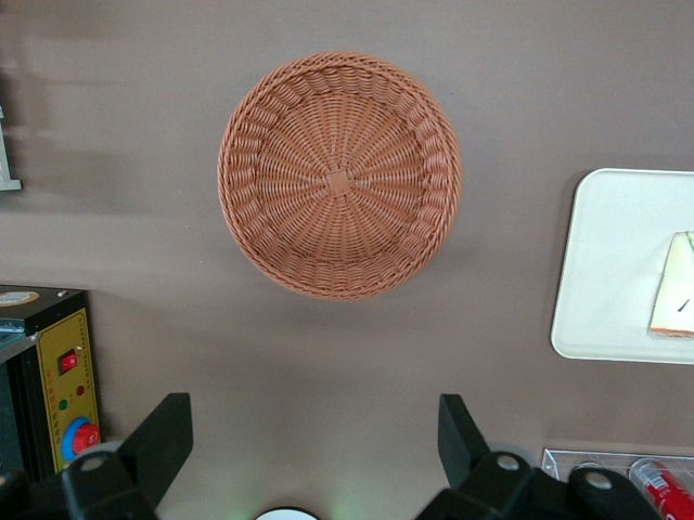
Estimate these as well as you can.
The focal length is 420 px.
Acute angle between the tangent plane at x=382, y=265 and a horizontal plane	52 deg
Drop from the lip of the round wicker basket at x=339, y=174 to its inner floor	4.8 cm
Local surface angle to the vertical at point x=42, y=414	16 deg
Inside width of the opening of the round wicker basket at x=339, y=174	27.4 cm
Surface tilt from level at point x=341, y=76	59 deg
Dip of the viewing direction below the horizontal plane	76 deg
